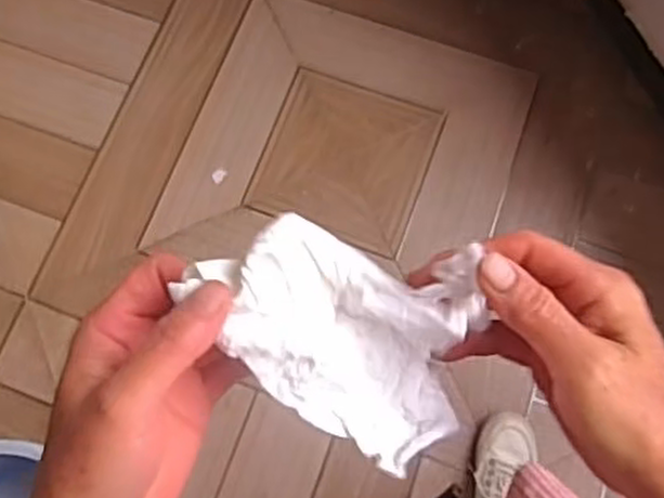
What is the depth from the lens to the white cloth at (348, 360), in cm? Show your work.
Edges: (171, 295), (484, 297)
True size parallel to the image plane ≈ 13.4 cm
Apparent size = sqrt((484 - 171)^2 + (297 - 295)^2) = 313 px
Focal length ≈ 800 px
Distance = focal length * true size / apparent size = 800 * 13.4 / 313 = 34.2 cm
